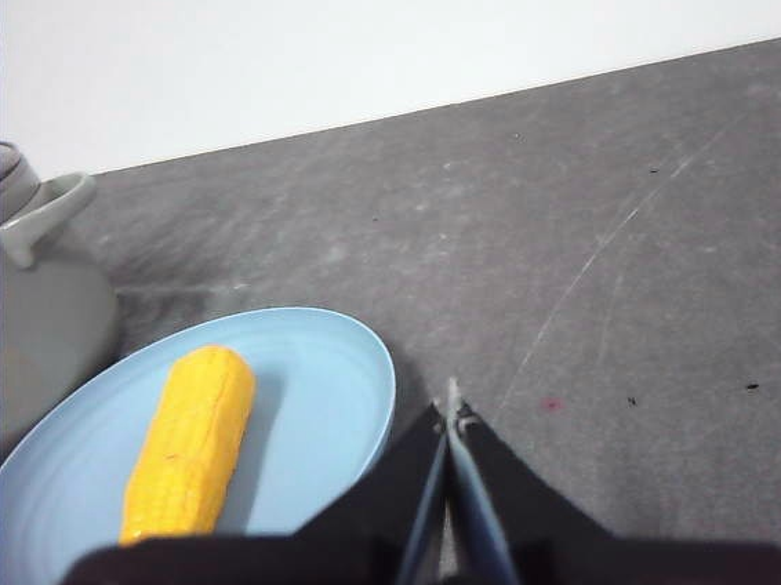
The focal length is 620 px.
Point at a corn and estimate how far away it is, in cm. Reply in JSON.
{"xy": [189, 443], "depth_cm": 27.1}
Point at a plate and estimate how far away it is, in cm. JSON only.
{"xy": [323, 424], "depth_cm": 31.4}
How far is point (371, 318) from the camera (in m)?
0.394
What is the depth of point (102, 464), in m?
0.321
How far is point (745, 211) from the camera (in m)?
0.399
